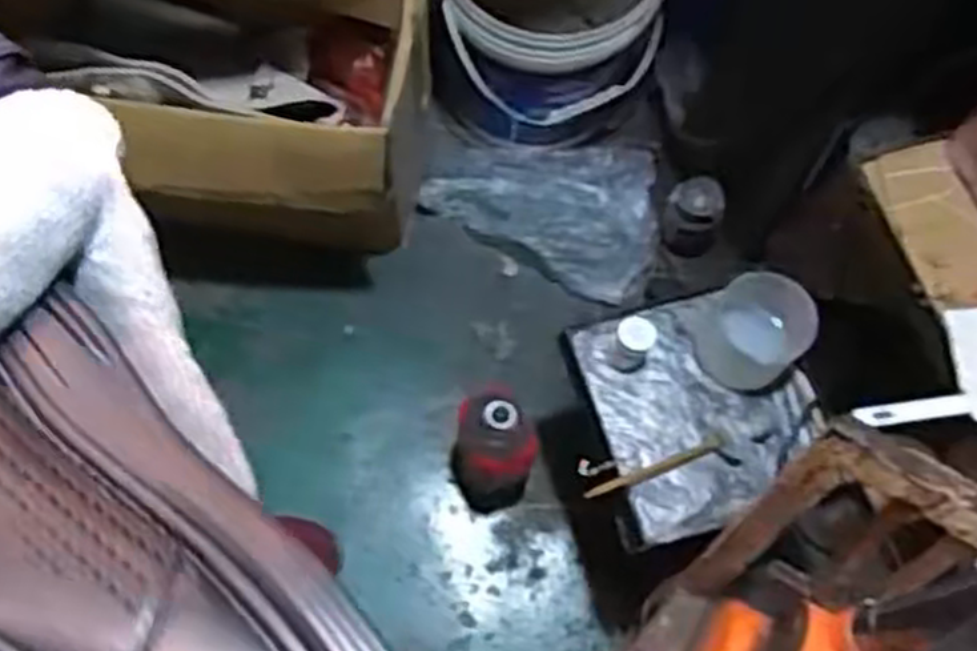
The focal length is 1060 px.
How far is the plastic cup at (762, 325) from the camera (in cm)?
101.4
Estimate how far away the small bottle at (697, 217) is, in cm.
127.1
